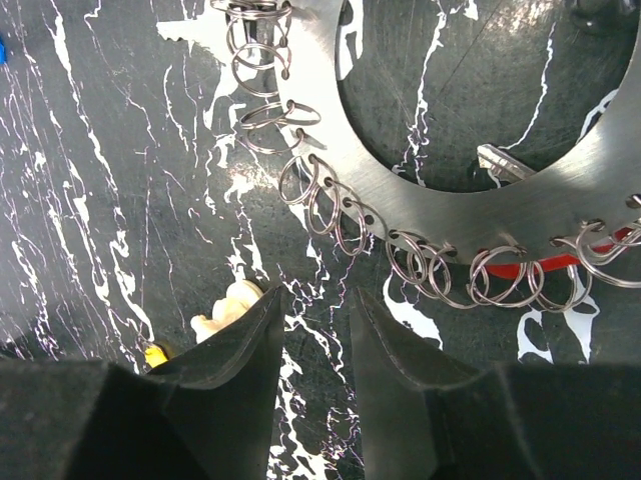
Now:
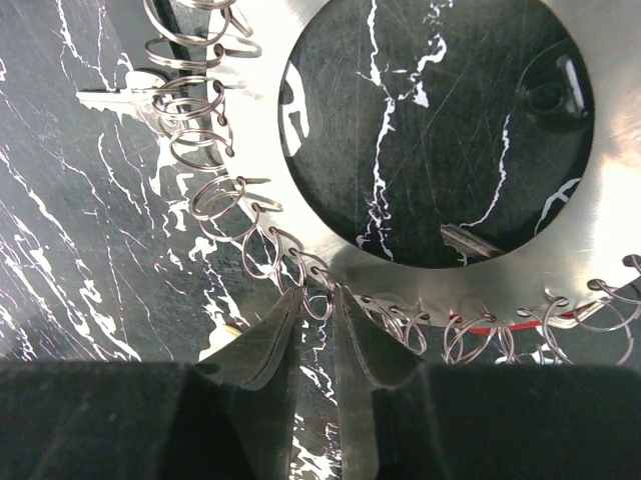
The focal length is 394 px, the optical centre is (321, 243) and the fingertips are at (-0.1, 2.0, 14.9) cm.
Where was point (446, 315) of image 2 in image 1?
[474, 249]
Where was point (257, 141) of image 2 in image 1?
[313, 65]
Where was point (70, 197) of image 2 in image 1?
[125, 136]
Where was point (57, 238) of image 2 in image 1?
[103, 183]
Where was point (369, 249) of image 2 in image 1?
[403, 177]
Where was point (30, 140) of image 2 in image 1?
[104, 77]
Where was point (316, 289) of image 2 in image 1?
[345, 232]
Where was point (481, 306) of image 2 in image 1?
[512, 236]
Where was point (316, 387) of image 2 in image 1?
[326, 358]
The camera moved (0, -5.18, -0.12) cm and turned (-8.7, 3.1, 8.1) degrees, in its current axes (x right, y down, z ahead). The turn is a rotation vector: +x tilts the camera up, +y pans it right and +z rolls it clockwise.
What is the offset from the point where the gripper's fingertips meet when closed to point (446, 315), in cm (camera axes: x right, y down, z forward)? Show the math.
Match in image 1: (474, 249)
Lens distortion: small
Corrected for the turn = (474, 249) rotated by (8.7, -3.1, -8.1) degrees = (447, 169)
Parallax in y = 169 - 315 = -146 px
Pixels from centre = 169 - 243 = -74 px
Depth = (focal length * move down - pixels from centre * move ahead) / parallax = (394 * (-5.18) - (-74) * (-0.12)) / (-146) = (-2040.92 - 8.88) / (-146) = -2049.8 / (-146) = 14.0 cm
Right of the camera = (x - centre x) * depth / focal length = (446 - 321) * 14.0 / 394 = 4.4 cm
Down from the camera = (y - centre y) * depth / focal length = (315 - 243) * 14.0 / 394 = 2.6 cm
Offset = (right, down, depth) - fingertips = (4.4, 2.6, 14.0) - (-0.1, 2.0, 14.9) = (4.5, 0.6, -0.9) cm
Between the fingers? maybe
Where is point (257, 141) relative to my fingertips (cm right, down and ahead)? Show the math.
Match in image 1: (313, 65)
Lens distortion: small
Corrected for the turn = (313, 65) rotated by (8.7, -3.1, -8.1) degrees = (258, -9)
Parallax in y = -9 - 141 = -150 px
Pixels from centre = -9 - 243 = -252 px
Depth = (focal length * move down - pixels from centre * move ahead) / parallax = (394 * (-5.18) - (-252) * (-0.12)) / (-150) = (-2040.92 - 30.24) / (-150) = -2071.16 / (-150) = 13.8 cm
Right of the camera = (x - centre x) * depth / focal length = (257 - 321) * 13.8 / 394 = -2.2 cm
Down from the camera = (y - centre y) * depth / focal length = (141 - 243) * 13.8 / 394 = -3.6 cm
Offset = (right, down, depth) - fingertips = (-2.2, -3.6, 13.8) - (-0.1, 2.0, 14.9) = (-2.1, -5.6, -1.1) cm
Between the fingers? no
